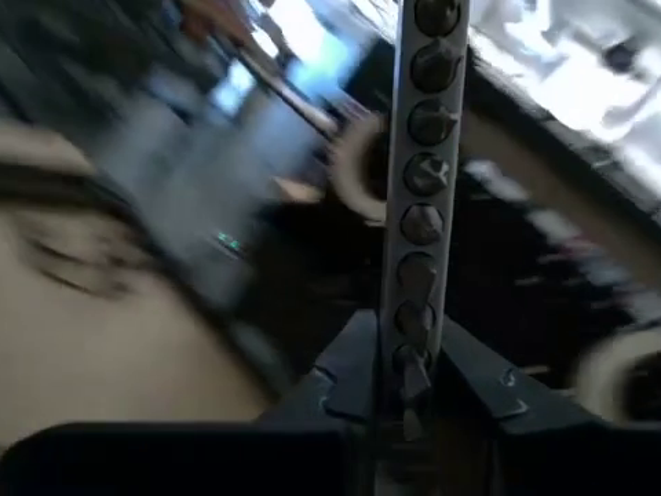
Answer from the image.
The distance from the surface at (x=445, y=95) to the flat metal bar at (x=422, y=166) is 1.2 cm.
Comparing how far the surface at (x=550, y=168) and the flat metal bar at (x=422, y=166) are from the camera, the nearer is the flat metal bar at (x=422, y=166).
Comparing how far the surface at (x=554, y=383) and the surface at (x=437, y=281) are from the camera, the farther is the surface at (x=554, y=383).
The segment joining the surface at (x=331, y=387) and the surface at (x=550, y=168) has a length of 42.8 cm.
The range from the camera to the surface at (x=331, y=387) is 6.8 cm.
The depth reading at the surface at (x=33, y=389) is 38.0 cm.
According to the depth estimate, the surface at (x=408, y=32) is 7.3 cm from the camera.
